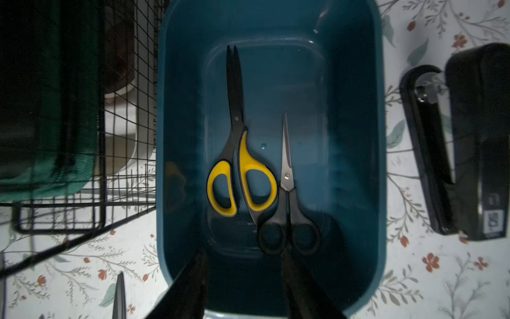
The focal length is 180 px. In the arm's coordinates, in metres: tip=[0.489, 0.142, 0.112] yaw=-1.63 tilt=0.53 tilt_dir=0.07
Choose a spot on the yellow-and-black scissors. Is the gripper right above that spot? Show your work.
Yellow-and-black scissors: pixel (240, 165)
Where the gripper would land: (259, 215)
Offset right in the picture ≈ -0.020 m
Offset up in the picture ≈ 0.049 m
Picture right, in the arm's axes = (cos(yaw), sin(yaw)) = (cos(-1.63), sin(-1.63)) = (-0.059, -0.998)
Picture up, in the arm's axes = (-sin(yaw), cos(yaw)) = (0.998, -0.059)
Move = offset right · picture right + offset up · picture up = -0.020 · (-0.059, -0.998) + 0.049 · (0.998, -0.059) = (0.050, 0.017) m
Goal = tip + move = (0.489, 0.142) + (0.050, 0.017) = (0.539, 0.159) m
Length of the move = √(0.050² + 0.017²) = 0.053 m
Lined up (within 0.02 m)? 0.053 ≥ 0.02, so no
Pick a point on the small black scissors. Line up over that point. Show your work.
Small black scissors: pixel (287, 209)
Where the gripper would land: (259, 215)
Offset right in the picture ≈ 0.029 m
Offset up in the picture ≈ 0.007 m
Picture right, in the arm's axes = (cos(yaw), sin(yaw)) = (cos(-1.63), sin(-1.63)) = (-0.059, -0.998)
Picture up, in the arm's axes = (-sin(yaw), cos(yaw)) = (0.998, -0.059)
Move = offset right · picture right + offset up · picture up = 0.029 · (-0.059, -0.998) + 0.007 · (0.998, -0.059) = (0.005, -0.029) m
Goal = tip + move = (0.489, 0.142) + (0.005, -0.029) = (0.494, 0.113) m
Length of the move = √(0.005² + (-0.029)²) = 0.029 m
Lined up before moving (within 0.02 m)? 0.029 ≥ 0.02, so no
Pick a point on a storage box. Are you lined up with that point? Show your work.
Storage box: pixel (355, 138)
Where the gripper would land: (259, 215)
Offset right in the picture ≈ 0.084 m
Offset up in the picture ≈ 0.071 m
Picture right, in the arm's axes = (cos(yaw), sin(yaw)) = (cos(-1.63), sin(-1.63)) = (-0.059, -0.998)
Picture up, in the arm's axes = (-sin(yaw), cos(yaw)) = (0.998, -0.059)
Move = offset right · picture right + offset up · picture up = 0.084 · (-0.059, -0.998) + 0.071 · (0.998, -0.059) = (0.066, -0.088) m
Goal = tip + move = (0.489, 0.142) + (0.066, -0.088) = (0.555, 0.054) m
Length of the move = √(0.066² + (-0.088)²) = 0.110 m
Lined up (within 0.02 m)? 0.110 ≥ 0.02, so no
